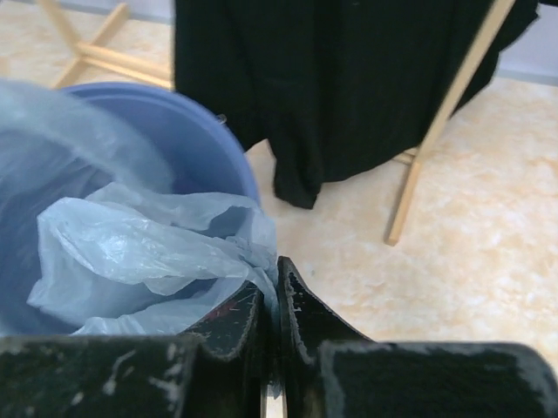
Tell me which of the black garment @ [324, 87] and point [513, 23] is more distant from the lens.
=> point [513, 23]
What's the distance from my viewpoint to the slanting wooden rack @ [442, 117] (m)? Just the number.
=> 0.440
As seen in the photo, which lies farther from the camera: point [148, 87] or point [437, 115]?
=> point [437, 115]
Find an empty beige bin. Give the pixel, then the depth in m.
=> Empty beige bin not visible
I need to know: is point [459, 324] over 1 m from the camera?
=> No
